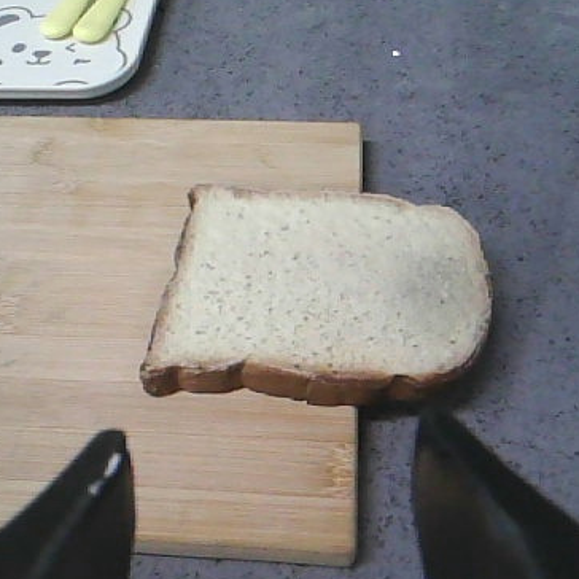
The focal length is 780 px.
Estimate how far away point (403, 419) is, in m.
0.330
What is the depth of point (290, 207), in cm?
36.8
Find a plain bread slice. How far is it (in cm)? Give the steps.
Location: (320, 295)
Edge pixels: (166, 288), (490, 307)
Span in the image = √((490 − 166)² + (307 − 288)²) = 325 px
Real span ≈ 13.7 cm
Distance from the camera = focal length × real span ÷ span in the image = 780 × 13.7 ÷ 325 = 32.9 cm
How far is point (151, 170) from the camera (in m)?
0.417
